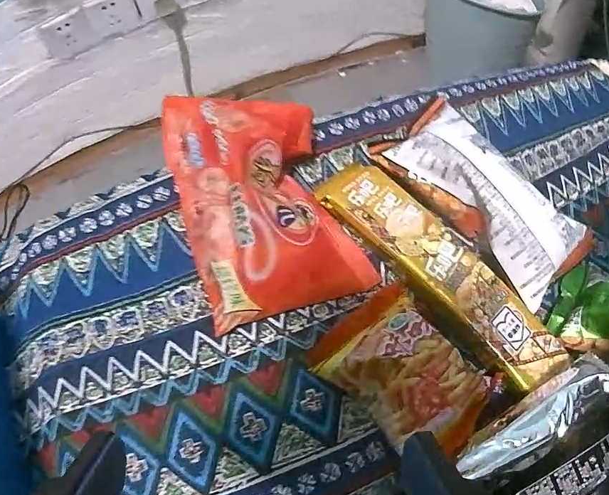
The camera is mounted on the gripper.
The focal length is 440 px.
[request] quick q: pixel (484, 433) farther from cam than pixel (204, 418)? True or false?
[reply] false
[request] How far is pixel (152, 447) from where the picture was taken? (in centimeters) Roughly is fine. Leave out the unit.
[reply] 21
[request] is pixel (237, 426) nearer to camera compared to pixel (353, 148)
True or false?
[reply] true
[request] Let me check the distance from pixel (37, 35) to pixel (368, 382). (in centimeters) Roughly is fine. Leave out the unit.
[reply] 76
